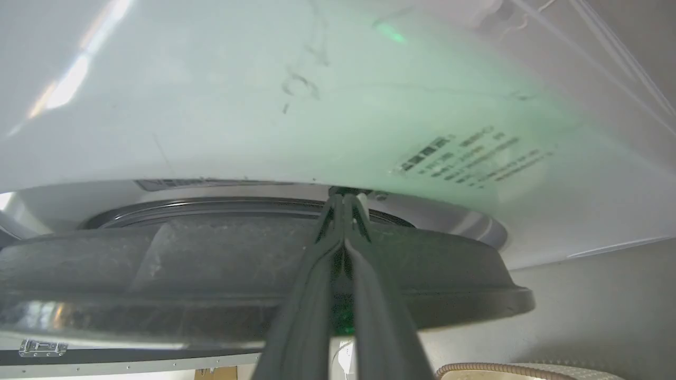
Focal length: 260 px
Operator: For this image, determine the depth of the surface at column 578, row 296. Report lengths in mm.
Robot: Looks like 397 mm.
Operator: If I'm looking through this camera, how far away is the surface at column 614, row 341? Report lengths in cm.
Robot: 33.7 cm or so.
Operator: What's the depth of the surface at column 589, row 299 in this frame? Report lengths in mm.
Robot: Roughly 383 mm from the viewpoint.
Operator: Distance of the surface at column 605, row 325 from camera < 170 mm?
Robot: Nope
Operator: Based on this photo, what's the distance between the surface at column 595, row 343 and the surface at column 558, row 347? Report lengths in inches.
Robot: About 2.0 in, straight-line.
